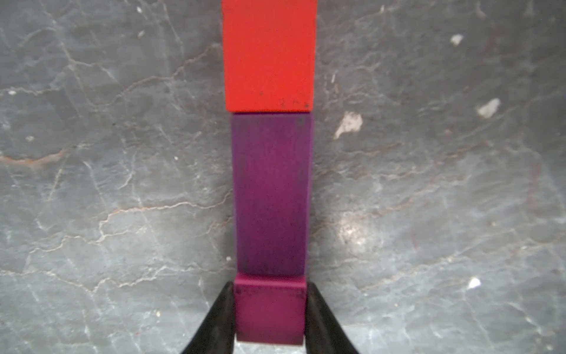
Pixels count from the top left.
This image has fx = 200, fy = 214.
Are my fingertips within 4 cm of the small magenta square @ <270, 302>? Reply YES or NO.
YES
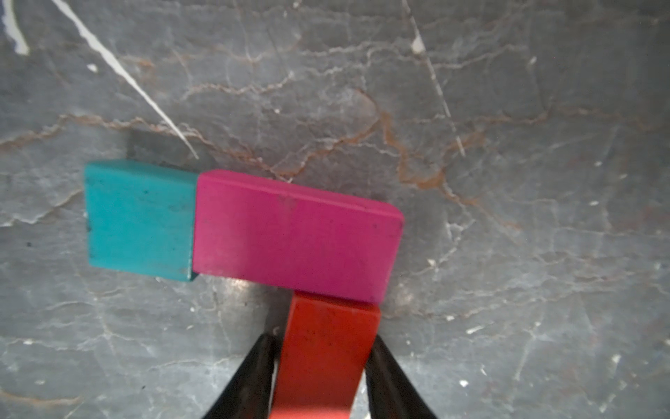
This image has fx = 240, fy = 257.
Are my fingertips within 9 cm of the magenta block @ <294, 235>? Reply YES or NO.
YES
